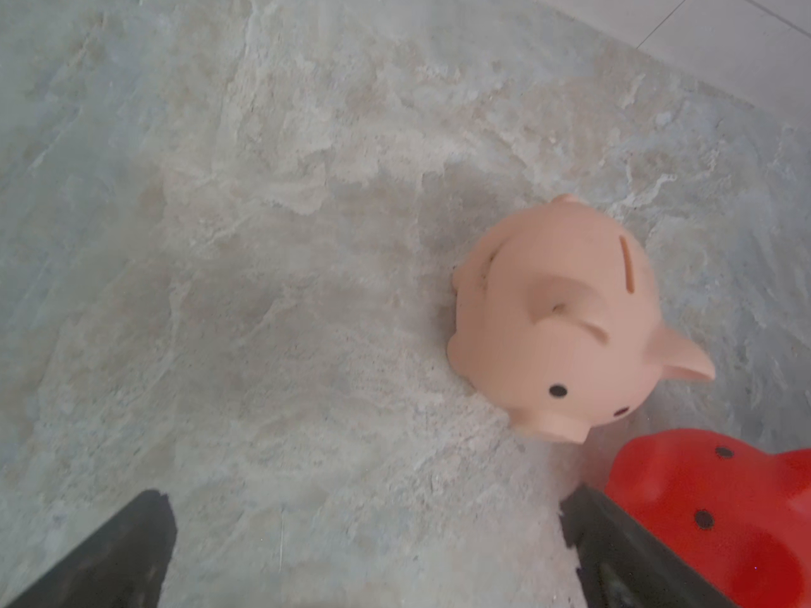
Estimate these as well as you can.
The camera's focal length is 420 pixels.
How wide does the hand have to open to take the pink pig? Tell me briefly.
3.9 in, roughly.

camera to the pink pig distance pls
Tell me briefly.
It's about 7.3 in away.

